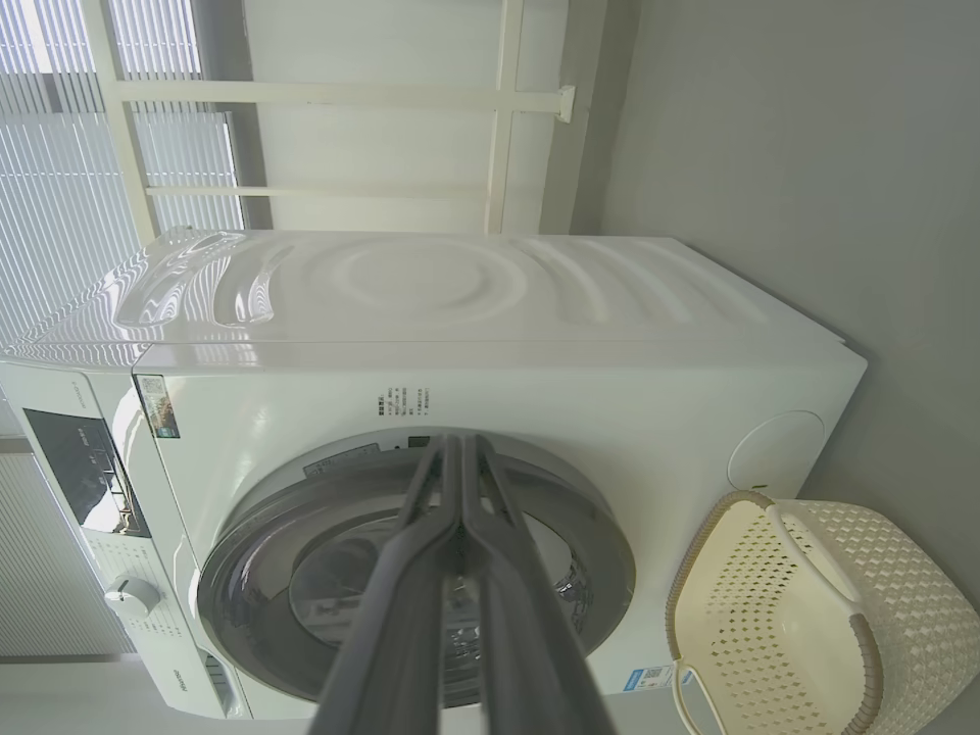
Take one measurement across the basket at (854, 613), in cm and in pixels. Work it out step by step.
Real size ≈ 29.6 cm
Edge pixels: (667, 613), (975, 613)
Size in the image = 975 - 667 = 308 px
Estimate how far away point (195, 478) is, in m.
0.484
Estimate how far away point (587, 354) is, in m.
0.477
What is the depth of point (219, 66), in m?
1.053
